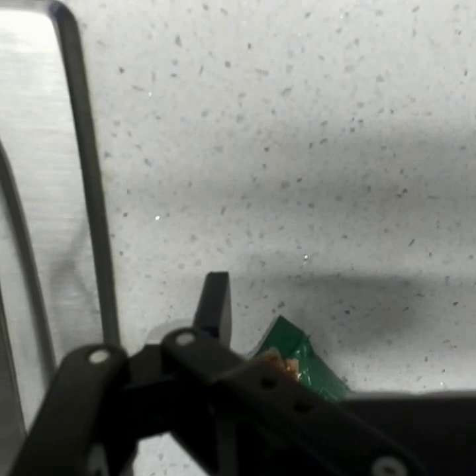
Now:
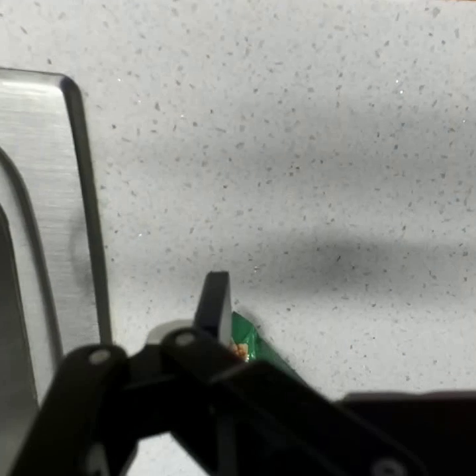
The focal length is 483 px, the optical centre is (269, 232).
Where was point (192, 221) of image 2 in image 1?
[226, 200]
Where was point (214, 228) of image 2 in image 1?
[255, 209]
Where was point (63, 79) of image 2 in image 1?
[54, 5]
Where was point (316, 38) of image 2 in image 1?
out of view
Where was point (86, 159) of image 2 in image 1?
[87, 119]
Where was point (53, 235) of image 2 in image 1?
[44, 223]
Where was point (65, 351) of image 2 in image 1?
hidden
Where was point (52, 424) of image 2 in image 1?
on the gripper
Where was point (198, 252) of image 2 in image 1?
[234, 242]
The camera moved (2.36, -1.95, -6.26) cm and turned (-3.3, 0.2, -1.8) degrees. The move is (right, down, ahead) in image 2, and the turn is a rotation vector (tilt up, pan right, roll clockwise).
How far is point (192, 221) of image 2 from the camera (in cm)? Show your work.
In image 1: (226, 200)
Lens distortion: small
With the camera's turn undone = (226, 200) rotated by (3.3, -0.2, 1.8) degrees = (226, 171)
Shift in y = 171 - 221 = -50 px
Pixels from centre = 171 - 232 = -61 px
Depth = (focal length · move down - pixels from centre · move ahead) / shift = (483 · (-1.95) - (-61) · (-6.26)) / (-50) = (-941.85 - 381.86) / (-50) = -1323.71 / (-50) = 26.5 cm
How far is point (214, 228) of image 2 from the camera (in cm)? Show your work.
In image 1: (255, 209)
Lens distortion: small
With the camera's turn undone = (255, 209) rotated by (3.3, -0.2, 1.8) degrees = (254, 181)
Shift in y = 181 - 228 = -47 px
Pixels from centre = 181 - 232 = -51 px
Depth = (focal length · move down - pixels from centre · move ahead) / shift = (483 · (-1.95) - (-51) · (-6.26)) / (-47) = (-941.85 - 319.26) / (-47) = -1261.11 / (-47) = 26.8 cm
